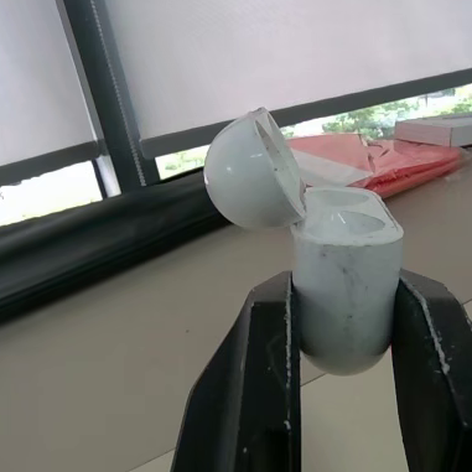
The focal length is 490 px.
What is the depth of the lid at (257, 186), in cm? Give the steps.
True span ≈ 1.9 cm
Endpoints: (227, 126), (277, 226)
Apparent span = √((277 - 227)² + (226 - 126)²) = 112 px
Depth = focal length · true span / apparent span = 490 · 1.9 / 112 = 8.3 cm
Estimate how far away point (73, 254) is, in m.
0.378
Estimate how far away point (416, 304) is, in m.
0.079
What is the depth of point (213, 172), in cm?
8.2
